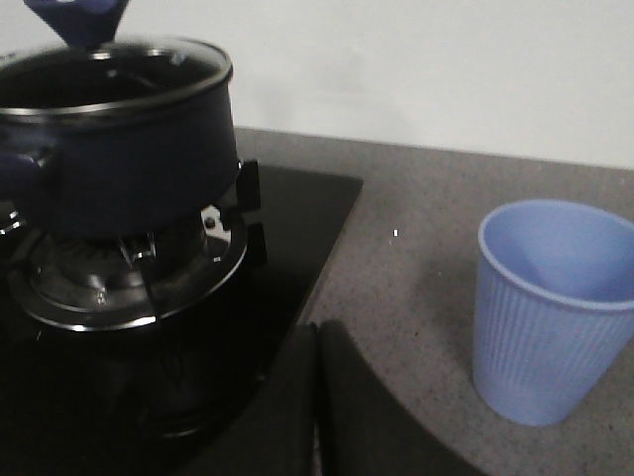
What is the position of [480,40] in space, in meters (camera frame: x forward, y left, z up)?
(0.472, -0.154, 0.180)

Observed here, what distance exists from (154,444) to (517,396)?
0.629ft

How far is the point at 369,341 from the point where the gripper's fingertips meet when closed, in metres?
0.211

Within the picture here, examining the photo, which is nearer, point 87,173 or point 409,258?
point 87,173

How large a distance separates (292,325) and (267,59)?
34.1 cm

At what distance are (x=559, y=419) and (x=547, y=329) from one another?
8.8 centimetres

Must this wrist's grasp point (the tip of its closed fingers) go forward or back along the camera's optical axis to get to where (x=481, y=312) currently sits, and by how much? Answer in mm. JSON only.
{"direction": "forward", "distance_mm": 130}

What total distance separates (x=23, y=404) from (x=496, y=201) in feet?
1.310

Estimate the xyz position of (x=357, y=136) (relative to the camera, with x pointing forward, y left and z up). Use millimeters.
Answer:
(571, -43, 107)

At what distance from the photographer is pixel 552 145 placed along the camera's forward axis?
0.510m

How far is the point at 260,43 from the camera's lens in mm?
540

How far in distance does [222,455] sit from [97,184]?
24.2cm

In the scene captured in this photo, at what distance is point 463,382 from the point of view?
294 mm

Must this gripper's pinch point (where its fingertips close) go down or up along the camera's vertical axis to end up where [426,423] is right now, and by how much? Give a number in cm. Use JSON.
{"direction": "down", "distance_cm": 7.8}

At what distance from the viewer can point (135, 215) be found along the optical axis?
0.948ft

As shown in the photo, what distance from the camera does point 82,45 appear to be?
11.75 inches

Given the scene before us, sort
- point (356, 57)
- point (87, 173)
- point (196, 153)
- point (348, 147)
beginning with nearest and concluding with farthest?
point (87, 173) < point (196, 153) < point (356, 57) < point (348, 147)

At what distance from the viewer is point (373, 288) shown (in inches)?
14.32

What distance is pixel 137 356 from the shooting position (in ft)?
1.002

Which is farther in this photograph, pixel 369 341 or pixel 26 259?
pixel 26 259

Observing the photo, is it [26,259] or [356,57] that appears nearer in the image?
[26,259]

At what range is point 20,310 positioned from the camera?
13.32 inches

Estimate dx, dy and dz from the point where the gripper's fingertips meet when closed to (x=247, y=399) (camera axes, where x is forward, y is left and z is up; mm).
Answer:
(161, 43, -66)

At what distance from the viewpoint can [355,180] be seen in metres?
0.482

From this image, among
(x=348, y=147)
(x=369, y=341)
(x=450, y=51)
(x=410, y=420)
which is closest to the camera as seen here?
(x=410, y=420)

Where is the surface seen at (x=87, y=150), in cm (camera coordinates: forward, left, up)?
(26.2, 12.5, 4.1)

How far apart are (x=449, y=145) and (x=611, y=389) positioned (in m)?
0.318
